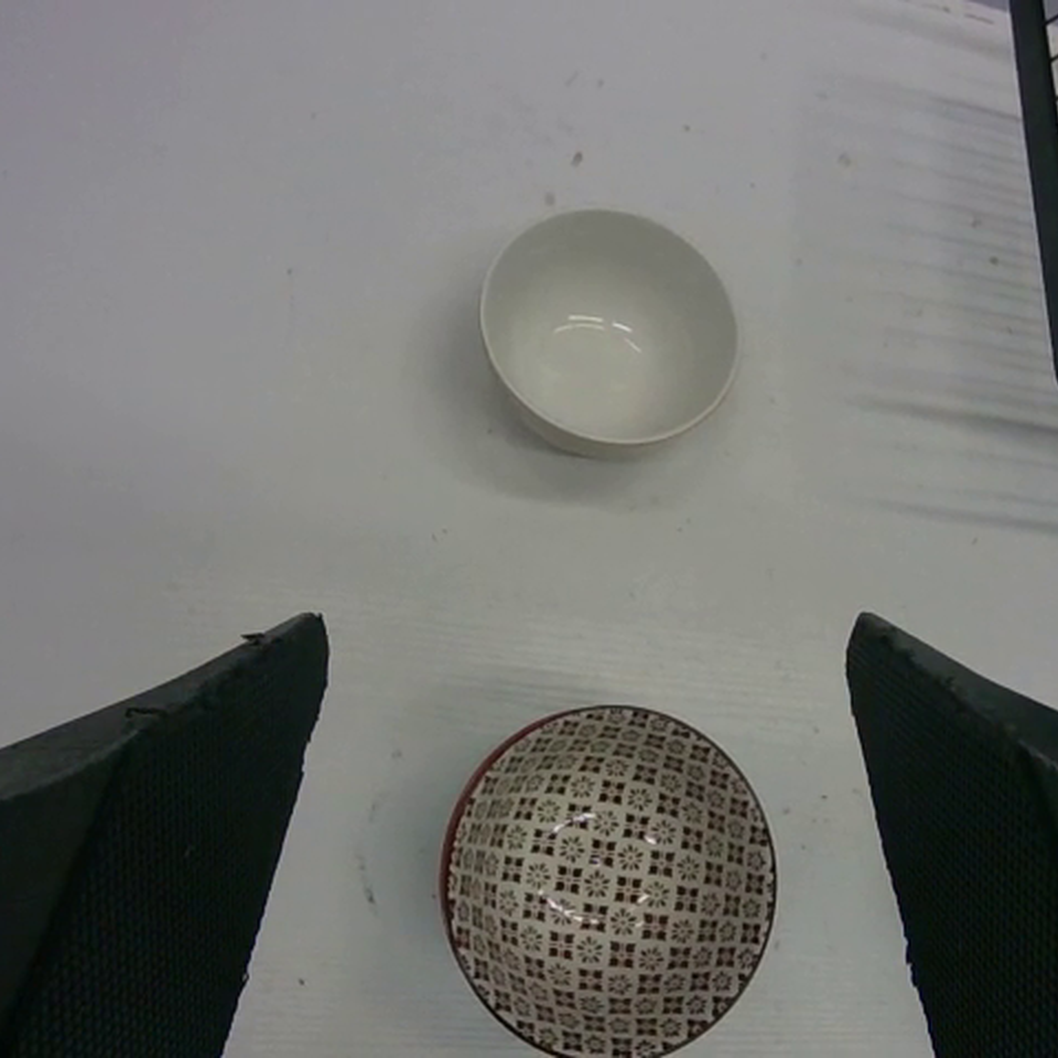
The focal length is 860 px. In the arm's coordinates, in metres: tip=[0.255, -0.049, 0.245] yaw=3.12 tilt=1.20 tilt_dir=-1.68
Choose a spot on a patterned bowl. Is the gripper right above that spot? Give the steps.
Patterned bowl: at (607, 882)
Spot straight below the gripper: (495, 767)
Gap right in the picture ~ 0.051 m
Gap up in the picture ~ -0.040 m
Picture right, in the arm's axes = (cos(yaw), sin(yaw)) = (cos(3.12), sin(3.12)) = (-1.000, 0.022)
Picture up, in the arm's axes = (-sin(yaw), cos(yaw)) = (-0.022, -1.000)
Move = gap right * picture right + gap up * picture up = 0.051 * (-1.000, 0.022) + (-0.040) * (-0.022, -1.000) = (-0.050, 0.041) m
New position = tip + move = (0.255, -0.049) + (-0.050, 0.041) = (0.205, -0.008) m
Length of the move = sqrt((-0.050)**2 + 0.041**2) = 0.065 m
Lined up (within 0.02 m)? 0.065 >= 0.02, so no
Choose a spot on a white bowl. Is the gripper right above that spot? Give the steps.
White bowl: at (607, 318)
Spot straight below the gripper: (495, 767)
Gap right in the picture ~ 0.051 m
Gap up in the picture ~ 0.229 m
Picture right, in the arm's axes = (cos(yaw), sin(yaw)) = (cos(3.12), sin(3.12)) = (-1.000, 0.022)
Picture up, in the arm's axes = (-sin(yaw), cos(yaw)) = (-0.022, -1.000)
Move = gap right * picture right + gap up * picture up = 0.051 * (-1.000, 0.022) + 0.229 * (-0.022, -1.000) = (-0.056, -0.228) m
New position = tip + move = (0.255, -0.049) + (-0.056, -0.228) = (0.199, -0.277) m
Length of the move = sqrt((-0.056)**2 + (-0.228)**2) = 0.235 m
Lined up (within 0.02 m)? 0.235 >= 0.02, so no
